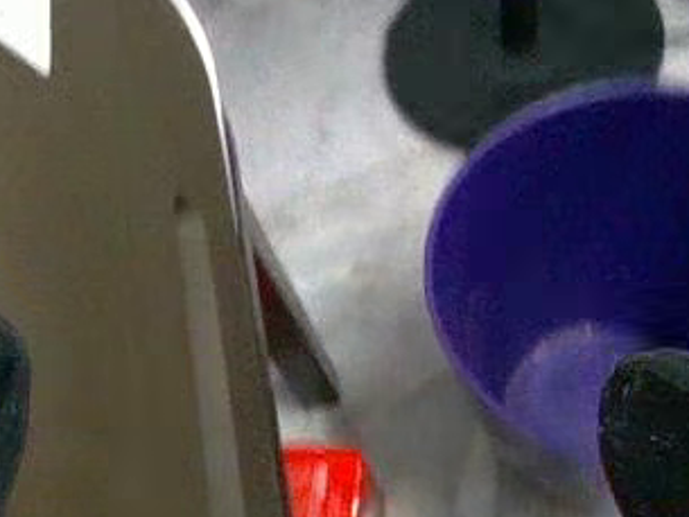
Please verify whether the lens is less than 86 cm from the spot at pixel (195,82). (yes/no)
Yes.
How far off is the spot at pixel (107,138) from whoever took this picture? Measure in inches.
Somewhere near 10.9 in.
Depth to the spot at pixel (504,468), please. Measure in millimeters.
Roughly 817 mm from the viewpoint.
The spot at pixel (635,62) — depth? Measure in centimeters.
The spot at pixel (635,62) sits about 96.7 cm away.
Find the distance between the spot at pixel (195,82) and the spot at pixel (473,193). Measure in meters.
I get 0.294 m.
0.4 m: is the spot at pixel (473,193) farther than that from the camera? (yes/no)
Yes.
